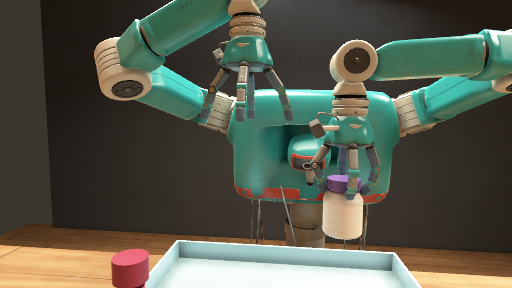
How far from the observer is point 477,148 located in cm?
236.8

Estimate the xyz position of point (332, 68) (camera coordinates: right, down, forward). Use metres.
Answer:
(0.130, -0.128, 0.522)

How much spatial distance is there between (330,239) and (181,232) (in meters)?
1.274

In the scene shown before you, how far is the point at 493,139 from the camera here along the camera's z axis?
235.0 cm

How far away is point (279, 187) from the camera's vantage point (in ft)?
2.727

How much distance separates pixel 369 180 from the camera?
0.532 m

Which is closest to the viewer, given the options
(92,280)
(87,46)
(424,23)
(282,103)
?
(282,103)

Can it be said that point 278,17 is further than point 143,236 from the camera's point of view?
No

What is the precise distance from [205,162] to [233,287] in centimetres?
204.2

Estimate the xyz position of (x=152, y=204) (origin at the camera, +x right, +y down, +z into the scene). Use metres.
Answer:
(-0.900, 0.526, 2.673)

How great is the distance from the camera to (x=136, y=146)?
263.0 centimetres

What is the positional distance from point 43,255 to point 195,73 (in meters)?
1.989

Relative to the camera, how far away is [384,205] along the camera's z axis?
97.73 inches

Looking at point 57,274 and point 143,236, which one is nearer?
point 57,274

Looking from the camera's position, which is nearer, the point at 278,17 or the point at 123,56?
the point at 123,56

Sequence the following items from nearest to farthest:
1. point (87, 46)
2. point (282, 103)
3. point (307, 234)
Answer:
point (282, 103) < point (307, 234) < point (87, 46)

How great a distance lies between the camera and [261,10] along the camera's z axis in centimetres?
241.3

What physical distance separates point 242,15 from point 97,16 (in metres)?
2.575

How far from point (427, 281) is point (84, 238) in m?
2.695

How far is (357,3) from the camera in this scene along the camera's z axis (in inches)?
92.13

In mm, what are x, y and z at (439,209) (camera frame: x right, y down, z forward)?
(1460, 521, 2444)

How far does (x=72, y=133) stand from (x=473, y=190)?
131.54 inches

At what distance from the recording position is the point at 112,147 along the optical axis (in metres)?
2.652
